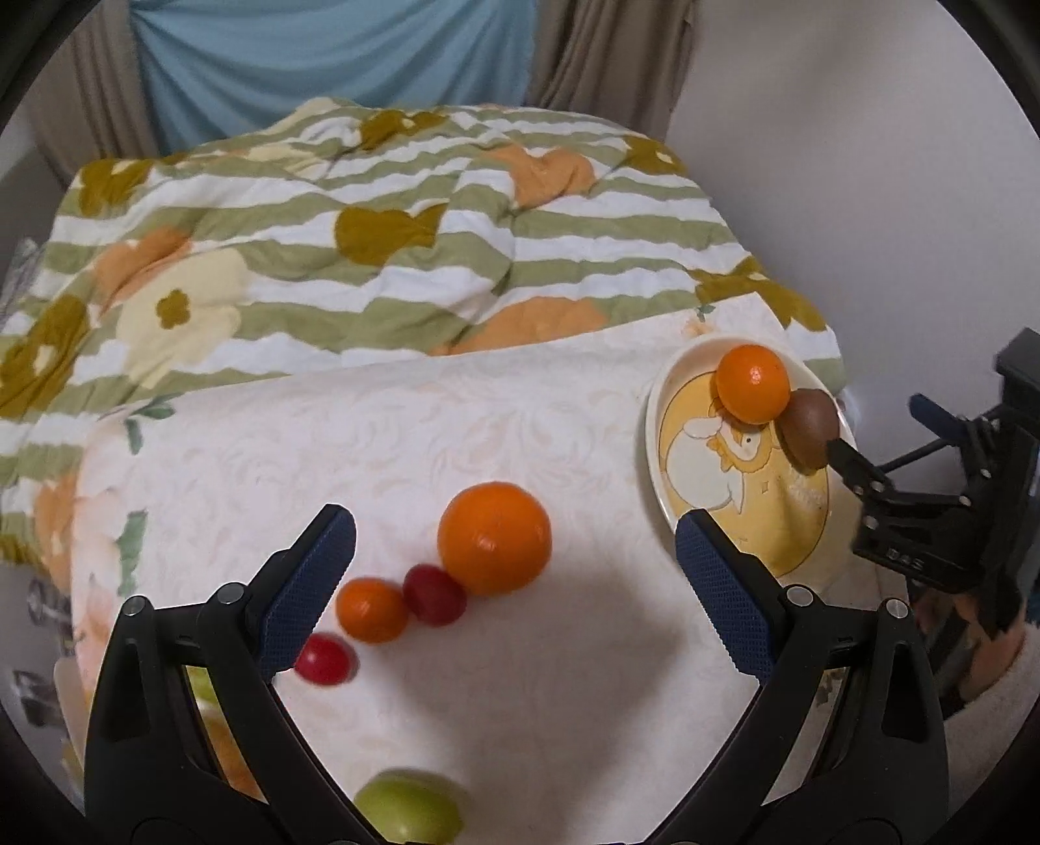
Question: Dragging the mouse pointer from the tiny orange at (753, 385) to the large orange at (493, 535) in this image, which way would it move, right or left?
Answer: left

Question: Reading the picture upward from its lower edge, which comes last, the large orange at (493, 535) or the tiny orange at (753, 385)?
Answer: the tiny orange

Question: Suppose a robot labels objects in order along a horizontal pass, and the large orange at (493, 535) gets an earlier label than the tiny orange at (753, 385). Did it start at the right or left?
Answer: left

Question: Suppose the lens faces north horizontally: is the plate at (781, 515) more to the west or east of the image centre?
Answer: east

